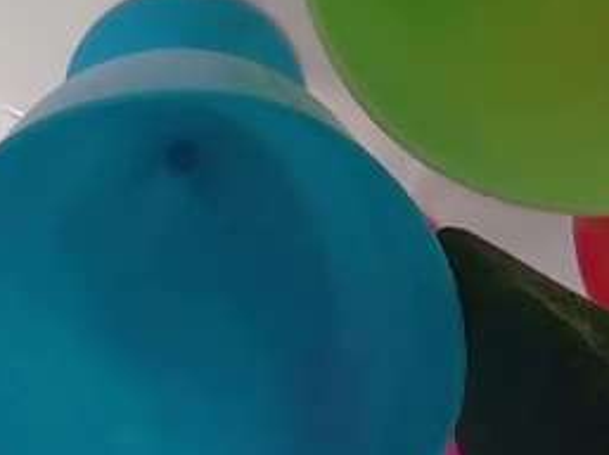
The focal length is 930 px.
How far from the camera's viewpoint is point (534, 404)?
0.372 ft

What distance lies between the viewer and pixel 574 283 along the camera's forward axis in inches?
12.78

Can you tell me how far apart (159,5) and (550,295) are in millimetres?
188

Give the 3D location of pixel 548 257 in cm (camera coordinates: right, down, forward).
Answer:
(8.0, 0.9, 32.1)

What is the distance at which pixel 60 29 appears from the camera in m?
0.27

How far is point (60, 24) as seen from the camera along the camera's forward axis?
0.27 meters

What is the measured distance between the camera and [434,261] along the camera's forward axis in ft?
0.47

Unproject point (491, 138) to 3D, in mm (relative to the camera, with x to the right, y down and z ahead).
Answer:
(25, -13, 131)

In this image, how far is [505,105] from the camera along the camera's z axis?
0.13 m

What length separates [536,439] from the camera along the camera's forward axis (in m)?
0.11

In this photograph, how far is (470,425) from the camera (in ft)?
0.45

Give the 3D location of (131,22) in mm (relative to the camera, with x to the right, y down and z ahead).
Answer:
(-52, -62, 272)

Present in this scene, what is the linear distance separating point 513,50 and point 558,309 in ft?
0.14

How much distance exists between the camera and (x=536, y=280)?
121 mm
